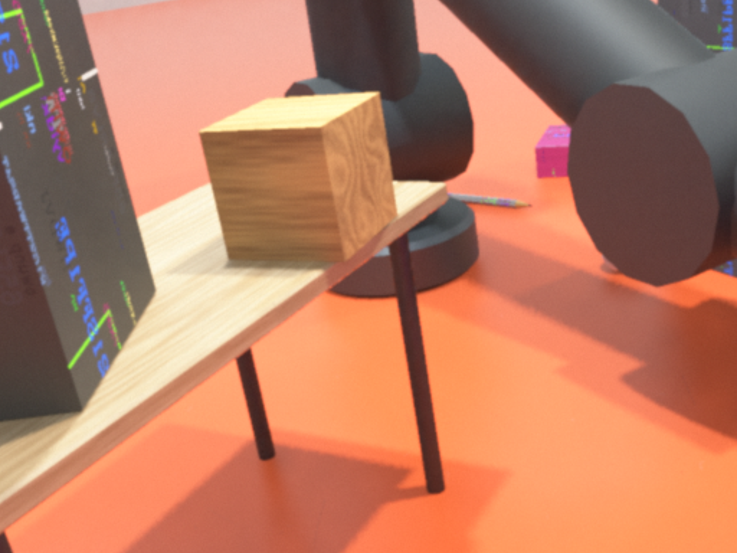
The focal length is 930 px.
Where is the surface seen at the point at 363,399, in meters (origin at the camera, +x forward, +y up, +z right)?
(0.484, -0.064, -0.003)

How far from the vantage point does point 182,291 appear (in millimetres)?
297

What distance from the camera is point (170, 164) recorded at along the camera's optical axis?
1.041m

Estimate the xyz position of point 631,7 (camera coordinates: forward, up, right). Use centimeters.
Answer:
(40.7, 11.9, 11.6)

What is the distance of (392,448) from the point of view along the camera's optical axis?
43.6 centimetres

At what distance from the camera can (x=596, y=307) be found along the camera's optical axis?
1.772ft

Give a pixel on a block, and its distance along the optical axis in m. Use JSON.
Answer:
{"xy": [301, 177], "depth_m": 0.293}

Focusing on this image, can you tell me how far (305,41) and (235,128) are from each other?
5.304 feet

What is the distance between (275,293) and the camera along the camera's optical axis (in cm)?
28.4

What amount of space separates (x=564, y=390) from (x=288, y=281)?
215mm

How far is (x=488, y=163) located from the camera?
2.813 ft

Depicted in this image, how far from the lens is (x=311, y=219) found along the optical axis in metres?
0.298

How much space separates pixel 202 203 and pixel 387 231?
3.80 inches

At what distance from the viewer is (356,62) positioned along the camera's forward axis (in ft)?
1.854
